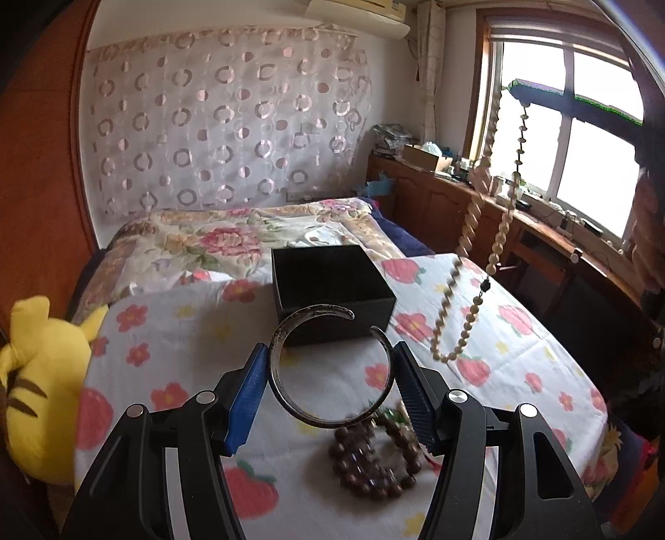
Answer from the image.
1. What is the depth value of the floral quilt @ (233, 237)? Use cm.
Depth: 103.5 centimeters.
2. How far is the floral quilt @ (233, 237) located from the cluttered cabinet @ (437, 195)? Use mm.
I get 1306 millimeters.
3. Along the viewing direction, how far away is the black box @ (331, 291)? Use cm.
Its depth is about 37.2 centimeters.
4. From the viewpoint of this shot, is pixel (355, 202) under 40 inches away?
No.
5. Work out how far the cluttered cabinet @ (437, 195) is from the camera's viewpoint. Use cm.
The camera is 155.4 centimeters from the cluttered cabinet @ (437, 195).
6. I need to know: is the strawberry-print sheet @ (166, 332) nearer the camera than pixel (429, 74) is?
Yes.
